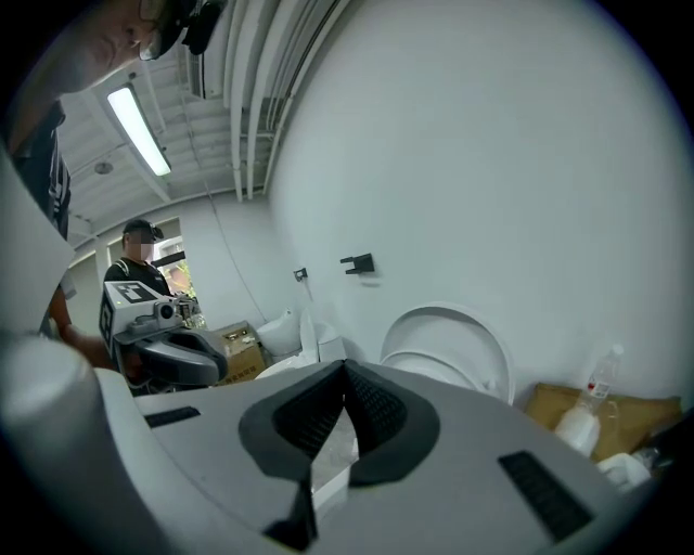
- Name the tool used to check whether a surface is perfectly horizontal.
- A spirit level
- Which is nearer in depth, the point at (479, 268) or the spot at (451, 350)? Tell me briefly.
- The closer one is the spot at (451, 350).
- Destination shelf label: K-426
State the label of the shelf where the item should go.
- The item should go to the shelf labelled K-426.
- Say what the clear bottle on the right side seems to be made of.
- The bottle seems to be made of clear plastic.
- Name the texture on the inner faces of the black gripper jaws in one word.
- Ridged
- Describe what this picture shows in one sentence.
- A wide-angle view from a gripper shows a white-walled room with a toilet whose lid is up, cardboard boxes, a plastic bottle and people wearing dark clothing, with another gripper device on the left.
